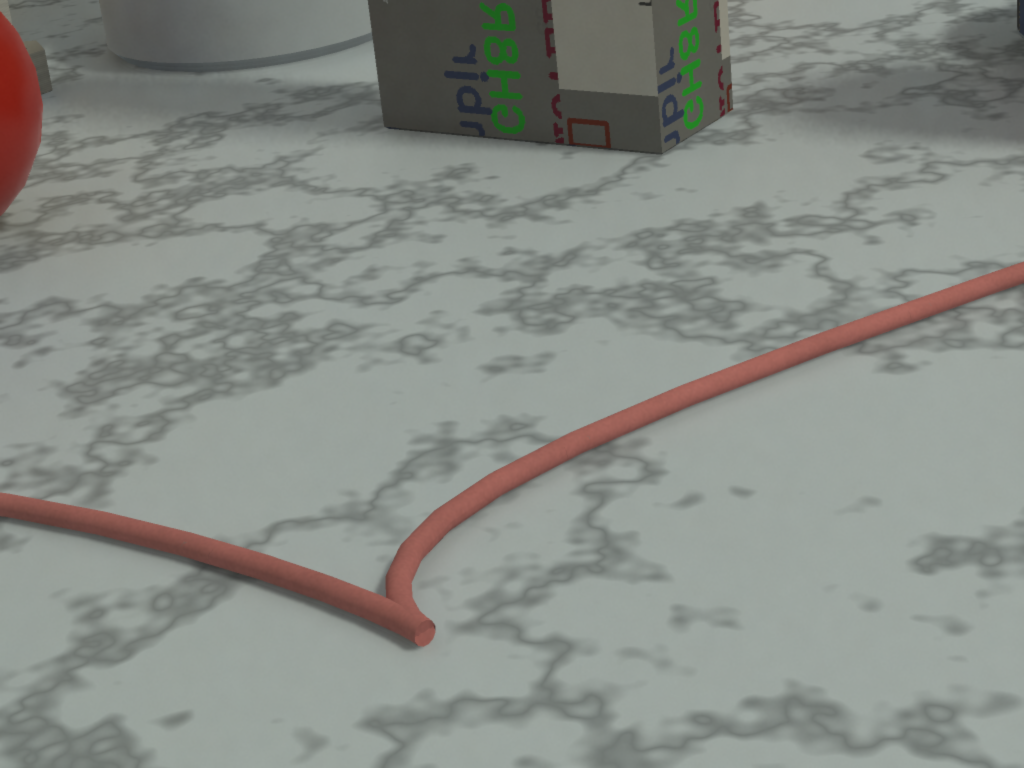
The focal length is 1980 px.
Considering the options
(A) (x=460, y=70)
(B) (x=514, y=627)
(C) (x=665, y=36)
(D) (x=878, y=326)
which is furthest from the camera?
(A) (x=460, y=70)

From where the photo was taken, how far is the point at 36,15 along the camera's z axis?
74.0cm

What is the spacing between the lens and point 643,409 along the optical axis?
0.358m

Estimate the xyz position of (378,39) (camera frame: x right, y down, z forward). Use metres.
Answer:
(-0.037, -0.094, 0.543)

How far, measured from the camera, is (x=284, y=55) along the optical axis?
0.630 m

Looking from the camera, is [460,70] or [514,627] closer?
[514,627]

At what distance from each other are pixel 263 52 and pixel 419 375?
0.868 ft

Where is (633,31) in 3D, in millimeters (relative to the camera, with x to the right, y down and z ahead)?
(30, -88, 497)

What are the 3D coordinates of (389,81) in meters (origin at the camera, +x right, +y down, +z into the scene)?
(-0.034, -0.084, 0.546)

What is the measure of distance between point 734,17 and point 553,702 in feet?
1.288

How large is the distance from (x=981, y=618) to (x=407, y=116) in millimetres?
297

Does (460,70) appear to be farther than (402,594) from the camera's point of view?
Yes

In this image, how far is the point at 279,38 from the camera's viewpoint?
2.057 ft

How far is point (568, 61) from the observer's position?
51.1cm

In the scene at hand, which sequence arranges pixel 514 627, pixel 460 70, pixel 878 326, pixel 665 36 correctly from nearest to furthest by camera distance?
pixel 514 627
pixel 878 326
pixel 665 36
pixel 460 70

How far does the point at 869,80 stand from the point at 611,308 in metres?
0.172

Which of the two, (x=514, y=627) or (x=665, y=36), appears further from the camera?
(x=665, y=36)

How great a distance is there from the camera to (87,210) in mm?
512

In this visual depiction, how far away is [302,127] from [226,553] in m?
0.262

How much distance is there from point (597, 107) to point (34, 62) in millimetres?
208

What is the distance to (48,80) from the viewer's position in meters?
0.630

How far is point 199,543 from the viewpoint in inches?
12.86

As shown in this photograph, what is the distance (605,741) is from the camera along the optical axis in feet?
0.885
